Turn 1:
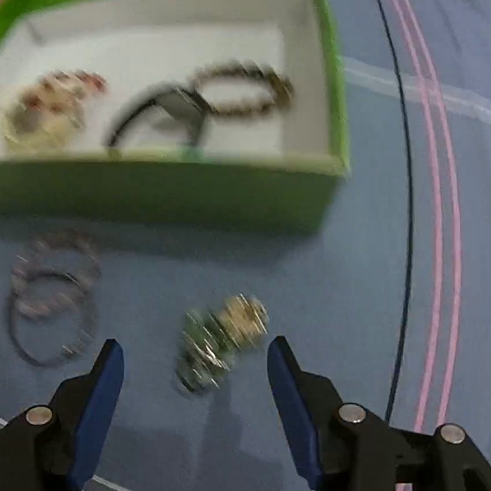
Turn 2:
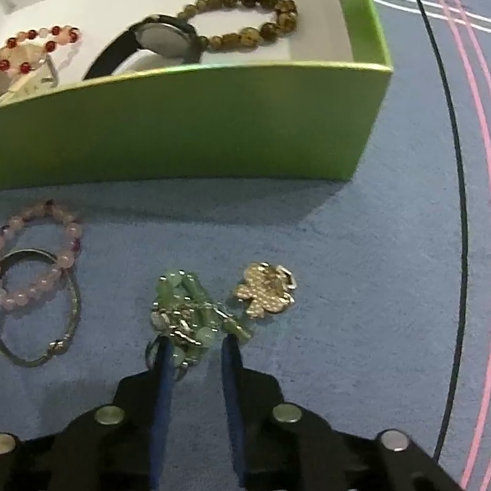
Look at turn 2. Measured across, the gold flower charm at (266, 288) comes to 0.022 m.
